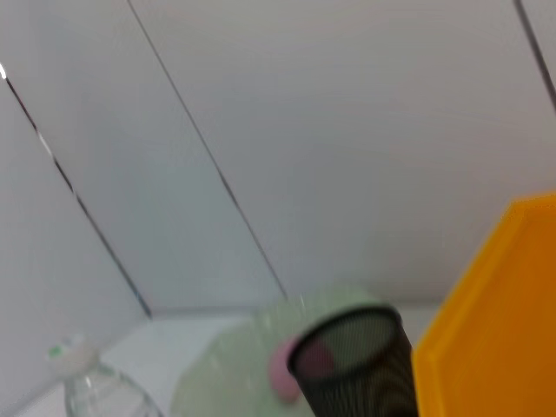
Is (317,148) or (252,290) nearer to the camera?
(317,148)

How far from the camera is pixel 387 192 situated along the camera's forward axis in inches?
20.48

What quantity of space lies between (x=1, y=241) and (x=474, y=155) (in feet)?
2.47

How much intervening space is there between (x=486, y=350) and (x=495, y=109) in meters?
0.21

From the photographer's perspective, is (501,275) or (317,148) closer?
(501,275)

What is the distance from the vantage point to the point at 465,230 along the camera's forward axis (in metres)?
0.49

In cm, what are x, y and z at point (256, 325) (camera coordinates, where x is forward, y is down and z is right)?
(59.1, 13.0, -3.1)

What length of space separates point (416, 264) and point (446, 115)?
0.17 m

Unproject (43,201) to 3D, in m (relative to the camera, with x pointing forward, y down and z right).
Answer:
(0.908, -0.013, -0.411)

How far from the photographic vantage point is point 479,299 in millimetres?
294

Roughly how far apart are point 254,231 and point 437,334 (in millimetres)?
421

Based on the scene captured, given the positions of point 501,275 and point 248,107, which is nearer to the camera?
point 501,275

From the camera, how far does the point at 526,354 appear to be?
31.3 cm

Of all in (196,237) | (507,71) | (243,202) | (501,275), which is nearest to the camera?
(501,275)

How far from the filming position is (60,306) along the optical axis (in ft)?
2.99

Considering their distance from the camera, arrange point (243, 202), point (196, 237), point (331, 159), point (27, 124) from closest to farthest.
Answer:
point (331, 159) < point (243, 202) < point (196, 237) < point (27, 124)

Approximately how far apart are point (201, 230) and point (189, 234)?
0.118 feet

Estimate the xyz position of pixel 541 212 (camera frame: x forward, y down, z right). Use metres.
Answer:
(0.349, 0.002, 0.169)

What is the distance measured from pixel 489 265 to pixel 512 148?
152 mm

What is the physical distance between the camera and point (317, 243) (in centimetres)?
61.8

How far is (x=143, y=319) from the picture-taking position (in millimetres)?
1003

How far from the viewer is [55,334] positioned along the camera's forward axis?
0.90 m

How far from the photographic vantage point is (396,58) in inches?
17.59
